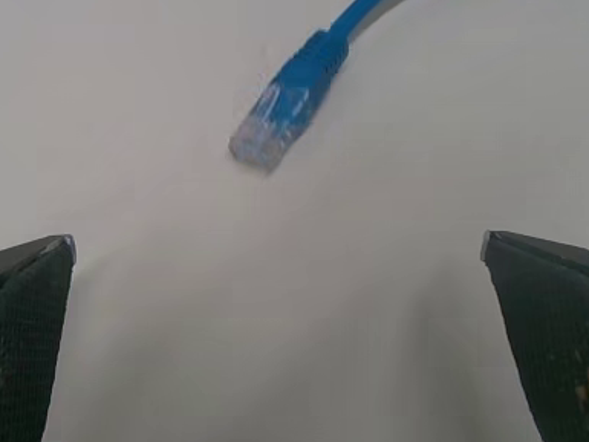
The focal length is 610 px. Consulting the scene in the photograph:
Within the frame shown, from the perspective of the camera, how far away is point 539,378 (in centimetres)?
8.8

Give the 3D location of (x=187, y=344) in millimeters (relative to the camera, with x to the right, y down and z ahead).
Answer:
(-20, 23, 111)

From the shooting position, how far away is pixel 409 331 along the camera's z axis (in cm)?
12.0

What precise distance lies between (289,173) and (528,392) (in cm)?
6.9

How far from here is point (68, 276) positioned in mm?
96

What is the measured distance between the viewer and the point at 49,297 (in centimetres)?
8.7

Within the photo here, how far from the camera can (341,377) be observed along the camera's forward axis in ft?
0.37

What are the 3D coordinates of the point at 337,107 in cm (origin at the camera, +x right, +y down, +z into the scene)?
(1.0, -2.8, 14.9)

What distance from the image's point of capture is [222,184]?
0.14 meters

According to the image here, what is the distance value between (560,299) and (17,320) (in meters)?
0.07

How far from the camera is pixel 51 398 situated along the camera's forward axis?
0.295 feet

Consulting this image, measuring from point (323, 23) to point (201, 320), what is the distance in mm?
88

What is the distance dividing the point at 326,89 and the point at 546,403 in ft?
0.29

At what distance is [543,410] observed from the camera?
86 mm

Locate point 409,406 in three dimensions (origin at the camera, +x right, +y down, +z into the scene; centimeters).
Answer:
(2.0, 3.3, 11.2)

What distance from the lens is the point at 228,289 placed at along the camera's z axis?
0.399ft

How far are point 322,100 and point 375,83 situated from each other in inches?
0.60
